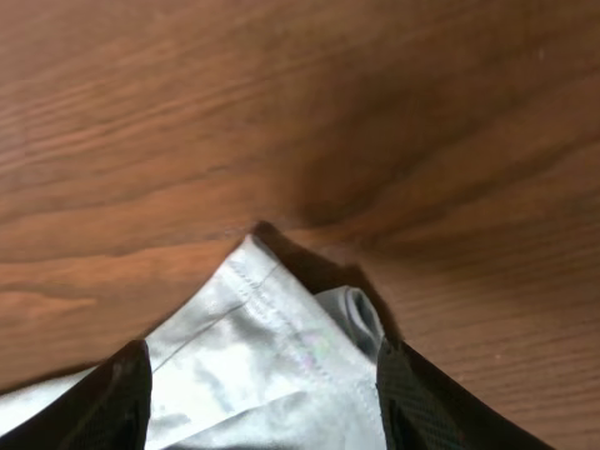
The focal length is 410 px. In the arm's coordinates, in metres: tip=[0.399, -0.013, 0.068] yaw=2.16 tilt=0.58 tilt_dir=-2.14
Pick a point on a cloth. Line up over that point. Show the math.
Cloth: at (263, 351)
Spot straight below the gripper: (304, 329)
Gap right in the picture ≈ -0.017 m
Gap up in the picture ≈ -0.010 m
Picture right, in the arm's axes = (cos(yaw), sin(yaw)) = (cos(2.16), sin(2.16)) = (-0.556, 0.831)
Picture up, in the arm's axes = (-sin(yaw), cos(yaw)) = (-0.831, -0.556)
Move = gap right × picture right + gap up × picture up = -0.017 × (-0.556, 0.831) + (-0.010) × (-0.831, -0.556) = (0.018, -0.009) m
Target = tip + move = (0.399, -0.013) + (0.018, -0.009) = (0.417, -0.022) m
Length of the move = √(0.018² + (-0.009)²) = 0.02012 m
Already lined up (within 0.02 m)? 0.02012 ≥ 0.02, so no
